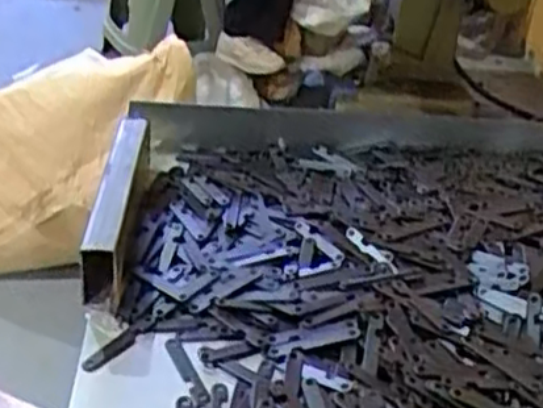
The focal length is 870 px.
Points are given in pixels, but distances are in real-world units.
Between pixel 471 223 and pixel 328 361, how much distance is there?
0.165 m

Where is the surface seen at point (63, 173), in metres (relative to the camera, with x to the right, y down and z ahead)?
(-0.396, -0.059, 1.681)

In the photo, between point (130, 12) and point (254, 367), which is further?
point (130, 12)

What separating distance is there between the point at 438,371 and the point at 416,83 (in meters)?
2.143

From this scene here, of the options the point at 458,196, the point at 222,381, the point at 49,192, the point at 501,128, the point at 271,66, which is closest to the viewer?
the point at 222,381

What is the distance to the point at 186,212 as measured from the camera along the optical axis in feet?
1.931

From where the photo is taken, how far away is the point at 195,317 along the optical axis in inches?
19.60

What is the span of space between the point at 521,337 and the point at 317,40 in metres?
2.120

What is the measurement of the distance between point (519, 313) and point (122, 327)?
22.7 centimetres

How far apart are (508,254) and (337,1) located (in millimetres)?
2031

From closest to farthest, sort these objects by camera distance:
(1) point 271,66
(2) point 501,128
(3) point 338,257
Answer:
(3) point 338,257 → (2) point 501,128 → (1) point 271,66

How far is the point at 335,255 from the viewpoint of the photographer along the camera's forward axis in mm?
542

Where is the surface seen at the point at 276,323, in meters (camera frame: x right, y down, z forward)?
(0.003, 0.068, 0.493)

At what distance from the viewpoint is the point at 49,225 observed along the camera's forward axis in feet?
5.746

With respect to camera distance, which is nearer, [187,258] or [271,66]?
[187,258]

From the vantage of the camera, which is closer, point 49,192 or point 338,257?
point 338,257

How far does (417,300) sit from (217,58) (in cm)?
208.2

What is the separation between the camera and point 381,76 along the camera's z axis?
2.593 metres

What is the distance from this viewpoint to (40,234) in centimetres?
176.0

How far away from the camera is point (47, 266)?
1758 mm

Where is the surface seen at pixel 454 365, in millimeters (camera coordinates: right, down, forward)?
(97, 86, 456)

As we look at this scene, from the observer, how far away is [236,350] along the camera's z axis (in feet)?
1.568

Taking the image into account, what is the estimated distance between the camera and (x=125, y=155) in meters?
0.578
